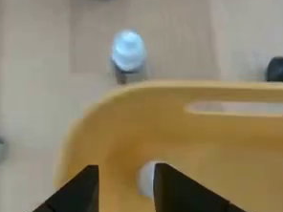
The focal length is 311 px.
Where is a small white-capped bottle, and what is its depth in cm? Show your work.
Location: (145, 178)
Opposite edges: (143, 195), (151, 161)
Size in the image = √((151 − 143)² + (195 − 161)²) = 35 px
True size ≈ 2.1 cm
Distance from the camera = focal length × true size / size in the image = 311 × 2.1 / 35 = 18.7 cm
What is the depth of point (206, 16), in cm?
20.6
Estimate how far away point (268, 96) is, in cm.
11.9
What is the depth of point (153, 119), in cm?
15.2
